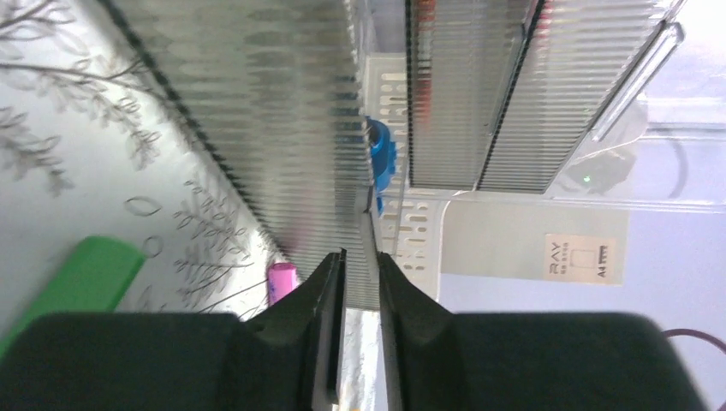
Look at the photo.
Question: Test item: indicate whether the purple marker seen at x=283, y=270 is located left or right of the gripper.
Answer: Left

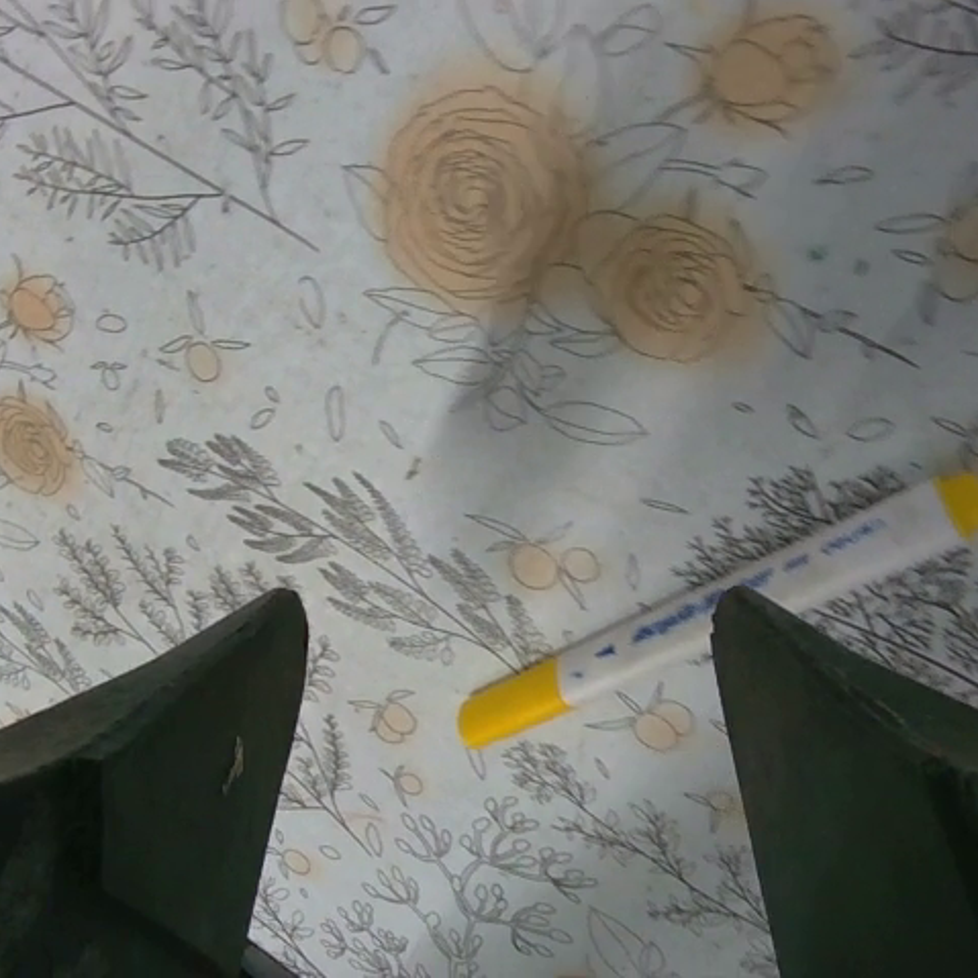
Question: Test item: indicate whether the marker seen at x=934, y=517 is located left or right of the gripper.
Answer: Right

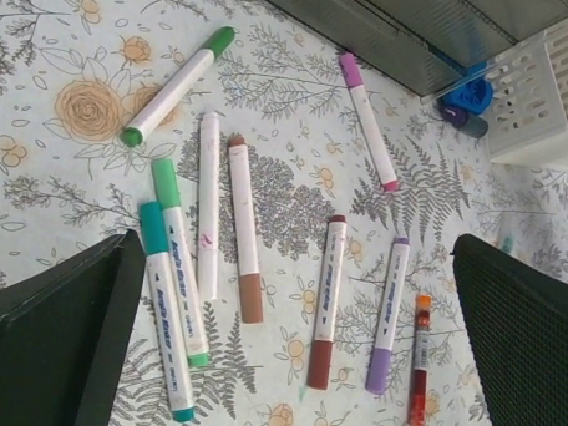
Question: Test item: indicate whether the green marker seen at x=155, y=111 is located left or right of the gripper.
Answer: Left

